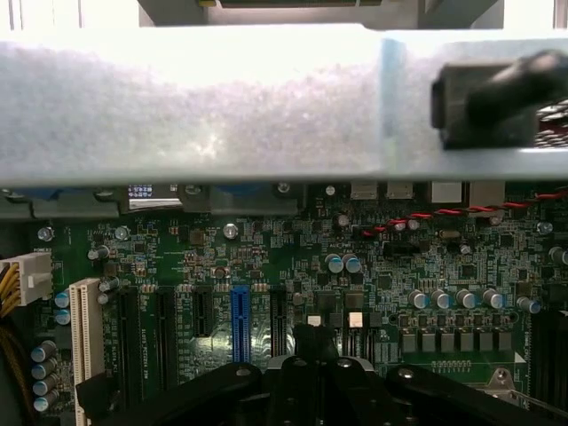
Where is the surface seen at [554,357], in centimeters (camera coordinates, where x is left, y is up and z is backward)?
(-15.0, -7.7, -19.1)

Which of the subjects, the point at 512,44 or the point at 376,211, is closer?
the point at 512,44

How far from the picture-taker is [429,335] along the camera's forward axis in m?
0.187

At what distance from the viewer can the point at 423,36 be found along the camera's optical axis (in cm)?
3.8

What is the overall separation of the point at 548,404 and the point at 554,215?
10.5 cm

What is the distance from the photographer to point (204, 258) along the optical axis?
19.1 centimetres

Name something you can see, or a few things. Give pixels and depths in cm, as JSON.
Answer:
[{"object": "motherboard", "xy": [266, 257], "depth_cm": 19.1}, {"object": "metal case bar", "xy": [195, 106], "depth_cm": 3.8}]

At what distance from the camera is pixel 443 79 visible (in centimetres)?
3.8

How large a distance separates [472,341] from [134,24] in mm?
260

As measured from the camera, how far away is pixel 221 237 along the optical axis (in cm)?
19.1

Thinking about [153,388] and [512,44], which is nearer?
[512,44]

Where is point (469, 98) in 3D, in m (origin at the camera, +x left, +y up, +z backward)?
(-0.020, 0.013, -0.038)

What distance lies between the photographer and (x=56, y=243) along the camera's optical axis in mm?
191

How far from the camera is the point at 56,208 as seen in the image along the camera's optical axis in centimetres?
8.0

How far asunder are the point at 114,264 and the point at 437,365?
0.188m

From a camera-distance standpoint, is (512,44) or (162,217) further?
(162,217)

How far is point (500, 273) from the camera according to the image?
0.630 ft

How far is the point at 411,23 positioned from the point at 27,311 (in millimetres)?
266
